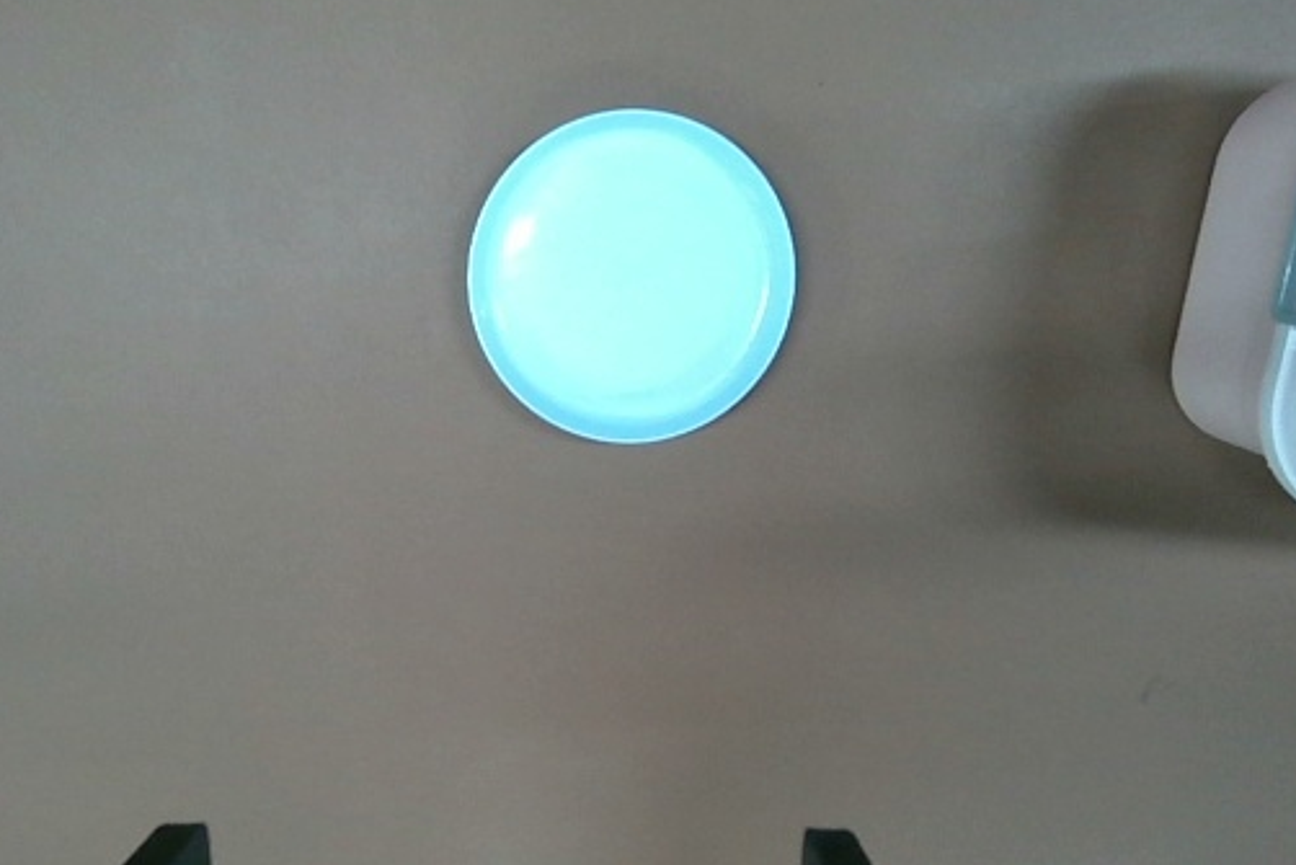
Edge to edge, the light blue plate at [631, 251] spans 19 centimetres.
